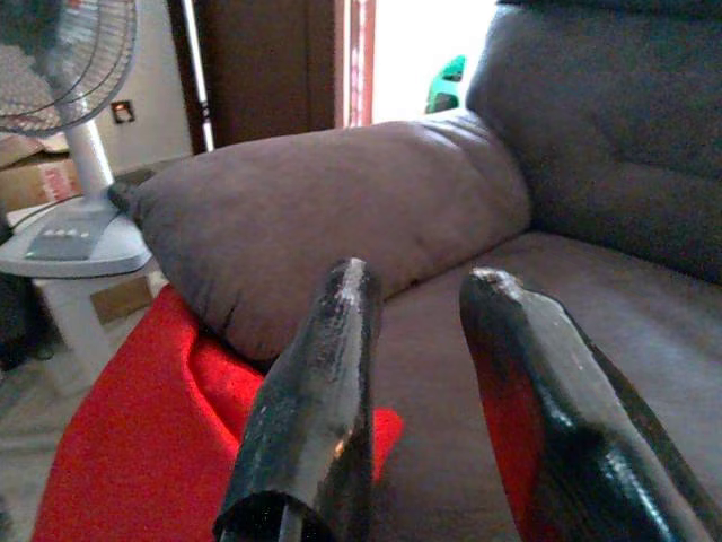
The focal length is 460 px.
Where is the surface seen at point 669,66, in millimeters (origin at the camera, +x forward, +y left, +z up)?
(605, -408, 263)

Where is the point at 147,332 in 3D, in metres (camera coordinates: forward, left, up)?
(0.484, 0.231, -0.074)

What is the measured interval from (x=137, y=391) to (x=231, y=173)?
0.780 feet

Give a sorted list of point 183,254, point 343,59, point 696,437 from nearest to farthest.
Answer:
point 696,437, point 183,254, point 343,59

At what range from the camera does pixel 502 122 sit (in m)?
0.747

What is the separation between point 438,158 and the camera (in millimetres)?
633

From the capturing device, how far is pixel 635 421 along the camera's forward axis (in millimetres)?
58

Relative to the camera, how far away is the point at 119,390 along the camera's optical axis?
0.462 metres

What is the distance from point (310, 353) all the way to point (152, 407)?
40.3cm

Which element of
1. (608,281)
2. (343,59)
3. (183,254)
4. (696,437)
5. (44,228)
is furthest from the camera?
(343,59)

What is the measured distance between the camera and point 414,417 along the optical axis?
0.383 meters

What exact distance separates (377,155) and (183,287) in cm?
28.9

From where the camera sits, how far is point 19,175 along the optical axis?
93.6 centimetres

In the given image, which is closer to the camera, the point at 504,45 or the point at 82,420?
the point at 82,420

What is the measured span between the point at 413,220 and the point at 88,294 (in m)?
0.573

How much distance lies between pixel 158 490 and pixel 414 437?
0.212 meters

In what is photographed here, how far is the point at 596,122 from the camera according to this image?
2.144 ft

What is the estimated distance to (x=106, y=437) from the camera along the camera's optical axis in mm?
440

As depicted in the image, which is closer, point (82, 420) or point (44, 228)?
point (82, 420)

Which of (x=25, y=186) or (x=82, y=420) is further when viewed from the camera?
(x=25, y=186)

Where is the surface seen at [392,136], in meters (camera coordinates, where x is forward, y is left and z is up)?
(0.641, -0.041, 0.180)

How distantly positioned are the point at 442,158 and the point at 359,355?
603mm

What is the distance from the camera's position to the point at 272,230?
0.447 meters
